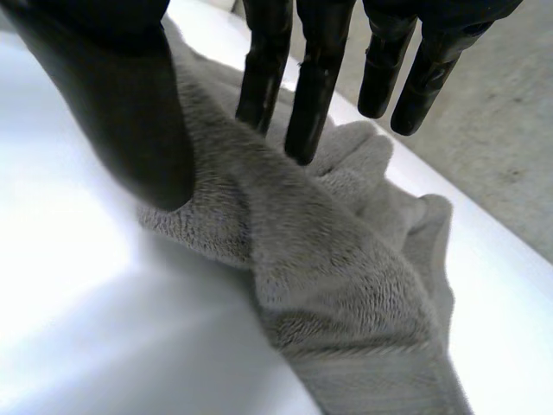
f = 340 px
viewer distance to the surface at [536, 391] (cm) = 30
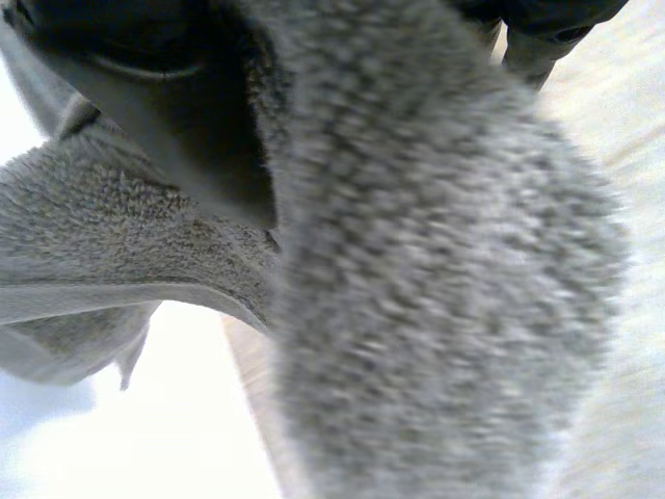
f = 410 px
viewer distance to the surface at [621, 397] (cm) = 52
